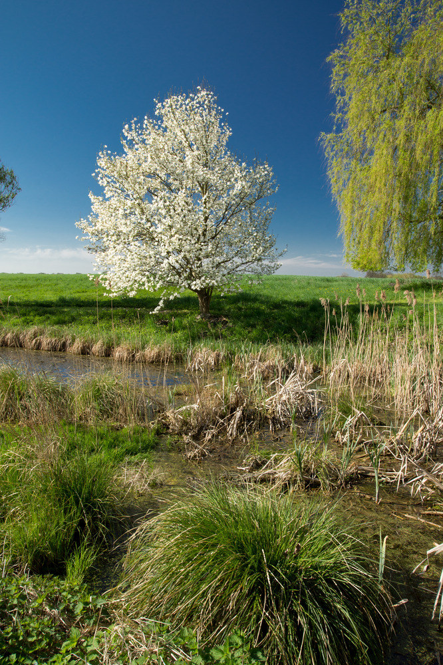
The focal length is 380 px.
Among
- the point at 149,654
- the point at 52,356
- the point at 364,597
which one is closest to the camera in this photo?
the point at 149,654

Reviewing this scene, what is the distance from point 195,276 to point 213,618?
39.3 ft

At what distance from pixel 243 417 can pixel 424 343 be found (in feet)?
9.66

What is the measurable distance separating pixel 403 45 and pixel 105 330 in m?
15.3

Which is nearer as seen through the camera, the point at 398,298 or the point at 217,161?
the point at 217,161

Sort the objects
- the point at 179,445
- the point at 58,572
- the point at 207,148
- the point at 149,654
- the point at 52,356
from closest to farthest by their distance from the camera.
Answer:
the point at 149,654
the point at 58,572
the point at 179,445
the point at 52,356
the point at 207,148

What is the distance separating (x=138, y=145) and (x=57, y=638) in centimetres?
1455

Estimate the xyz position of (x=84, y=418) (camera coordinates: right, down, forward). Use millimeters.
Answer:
(-2163, 1357, 5969)

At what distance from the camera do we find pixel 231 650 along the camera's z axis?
6.54ft

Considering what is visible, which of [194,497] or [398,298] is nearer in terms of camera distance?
[194,497]

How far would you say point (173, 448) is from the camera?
539 cm

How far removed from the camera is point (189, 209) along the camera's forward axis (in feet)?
43.2

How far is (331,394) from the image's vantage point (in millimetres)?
6375

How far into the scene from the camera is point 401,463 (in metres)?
4.41

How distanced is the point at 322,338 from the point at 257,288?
12.7 m

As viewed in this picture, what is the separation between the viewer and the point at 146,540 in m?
2.97

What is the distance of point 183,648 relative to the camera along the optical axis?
206 centimetres

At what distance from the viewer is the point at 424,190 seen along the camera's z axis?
14.1 m

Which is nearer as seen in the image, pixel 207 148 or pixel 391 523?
pixel 391 523

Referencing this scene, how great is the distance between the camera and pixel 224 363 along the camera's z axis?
9266 mm

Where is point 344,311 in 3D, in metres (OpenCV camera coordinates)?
(5.02, -0.86, 15.50)

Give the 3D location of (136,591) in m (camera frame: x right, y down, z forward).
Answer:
(-0.56, 1.72, 2.52)

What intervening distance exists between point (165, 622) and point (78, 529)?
148 centimetres
